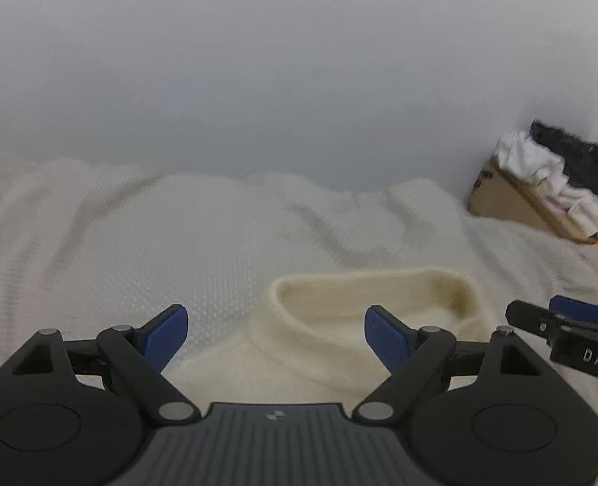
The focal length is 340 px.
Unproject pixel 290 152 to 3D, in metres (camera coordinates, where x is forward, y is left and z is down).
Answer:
(0.822, 0.019, -0.222)

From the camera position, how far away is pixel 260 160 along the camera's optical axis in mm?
831

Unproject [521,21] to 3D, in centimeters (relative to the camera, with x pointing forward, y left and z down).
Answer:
(58.2, -56.8, -54.6)

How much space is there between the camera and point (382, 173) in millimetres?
871

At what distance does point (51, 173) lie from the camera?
1.164 feet

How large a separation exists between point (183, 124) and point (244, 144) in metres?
0.157

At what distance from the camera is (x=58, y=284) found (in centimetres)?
24.7

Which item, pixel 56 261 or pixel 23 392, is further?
pixel 56 261

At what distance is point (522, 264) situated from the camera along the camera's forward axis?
0.418m

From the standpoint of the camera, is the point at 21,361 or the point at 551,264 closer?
the point at 21,361

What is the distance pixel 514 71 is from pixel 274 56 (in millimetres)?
612

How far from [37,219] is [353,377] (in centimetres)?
35.2

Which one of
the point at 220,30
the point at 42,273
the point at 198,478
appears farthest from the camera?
the point at 220,30

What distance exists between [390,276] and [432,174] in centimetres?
70.9

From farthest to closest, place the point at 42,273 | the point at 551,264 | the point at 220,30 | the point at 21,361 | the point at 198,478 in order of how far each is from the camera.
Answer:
the point at 220,30 > the point at 551,264 > the point at 42,273 > the point at 21,361 > the point at 198,478

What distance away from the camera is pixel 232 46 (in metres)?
0.648

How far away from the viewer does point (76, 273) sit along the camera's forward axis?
0.859ft

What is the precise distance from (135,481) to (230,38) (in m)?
0.776

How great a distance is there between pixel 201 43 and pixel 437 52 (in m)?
0.535

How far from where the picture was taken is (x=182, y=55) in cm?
65.1

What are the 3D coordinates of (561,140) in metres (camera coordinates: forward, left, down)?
(0.729, -0.753, -0.287)

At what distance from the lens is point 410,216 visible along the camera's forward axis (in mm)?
440

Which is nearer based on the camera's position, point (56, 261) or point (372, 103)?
point (56, 261)
